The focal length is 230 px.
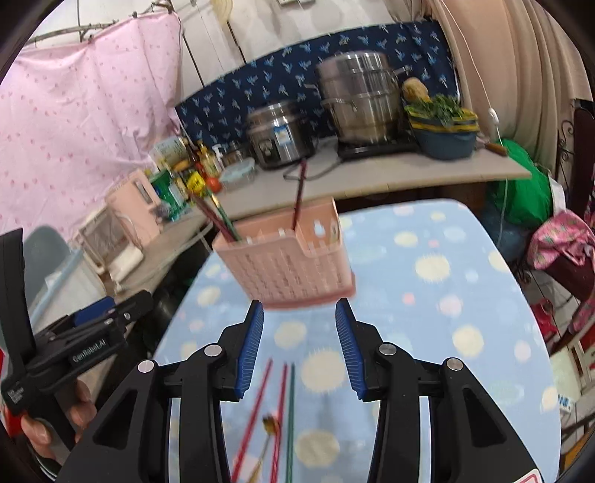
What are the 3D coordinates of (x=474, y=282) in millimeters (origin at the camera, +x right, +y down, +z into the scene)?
(273, 51, 280)

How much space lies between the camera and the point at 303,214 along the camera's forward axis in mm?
333

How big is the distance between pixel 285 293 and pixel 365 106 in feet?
1.972

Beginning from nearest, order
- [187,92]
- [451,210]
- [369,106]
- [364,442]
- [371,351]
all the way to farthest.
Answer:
[371,351] < [364,442] < [451,210] < [369,106] < [187,92]

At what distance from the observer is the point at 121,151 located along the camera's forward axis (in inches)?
28.09

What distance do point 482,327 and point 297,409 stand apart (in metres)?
0.267

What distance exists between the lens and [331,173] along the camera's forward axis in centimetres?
69.6

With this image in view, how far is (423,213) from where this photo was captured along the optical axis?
45.5 centimetres

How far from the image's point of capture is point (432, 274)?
1.064 ft

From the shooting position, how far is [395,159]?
0.653 m

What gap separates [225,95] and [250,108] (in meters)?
0.151

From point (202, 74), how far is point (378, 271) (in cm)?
135.3

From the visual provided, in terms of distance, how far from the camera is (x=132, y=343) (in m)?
0.626

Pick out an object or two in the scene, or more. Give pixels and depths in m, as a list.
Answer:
- pink slotted utensil basket [286,268]: 0.322 m
- loose chopsticks [281,401]: 0.255 m

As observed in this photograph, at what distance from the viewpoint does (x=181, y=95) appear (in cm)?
101.3

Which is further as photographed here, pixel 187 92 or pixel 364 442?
pixel 187 92

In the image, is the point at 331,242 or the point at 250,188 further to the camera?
the point at 250,188

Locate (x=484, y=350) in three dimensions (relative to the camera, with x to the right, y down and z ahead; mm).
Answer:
(236, 128, 200)
